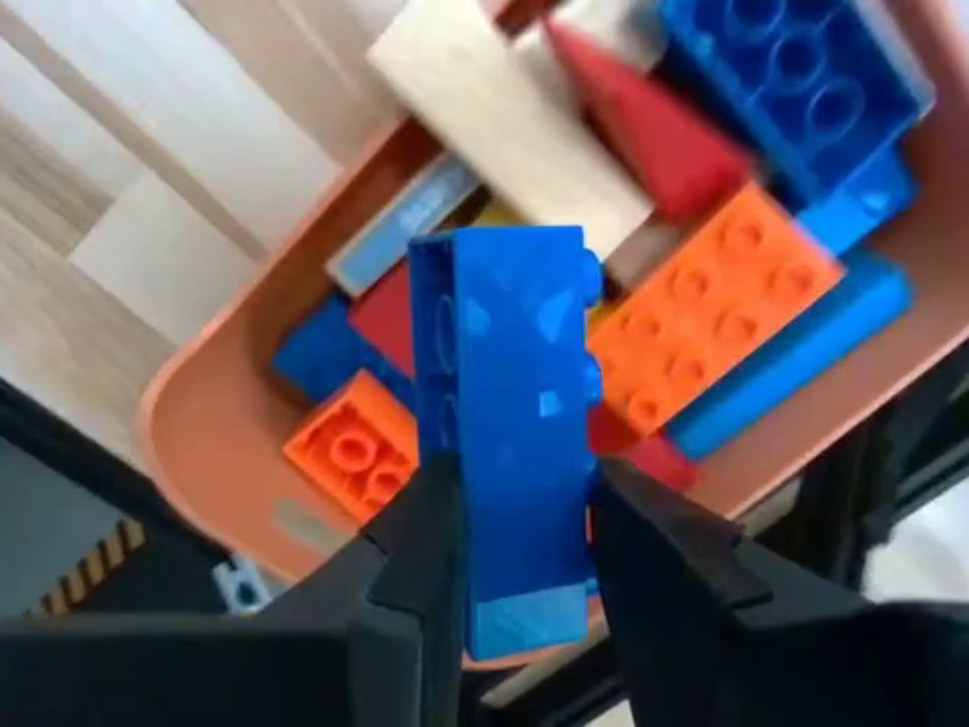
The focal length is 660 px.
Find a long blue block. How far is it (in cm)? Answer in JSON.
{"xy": [505, 281], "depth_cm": 9.3}
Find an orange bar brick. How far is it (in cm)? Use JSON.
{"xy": [747, 273], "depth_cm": 16.3}
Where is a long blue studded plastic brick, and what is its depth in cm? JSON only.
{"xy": [792, 67], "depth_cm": 14.6}
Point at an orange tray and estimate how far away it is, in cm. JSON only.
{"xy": [223, 410], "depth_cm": 19.1}
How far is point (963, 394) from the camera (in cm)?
26.3
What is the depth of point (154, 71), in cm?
19.5
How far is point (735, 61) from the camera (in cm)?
14.5
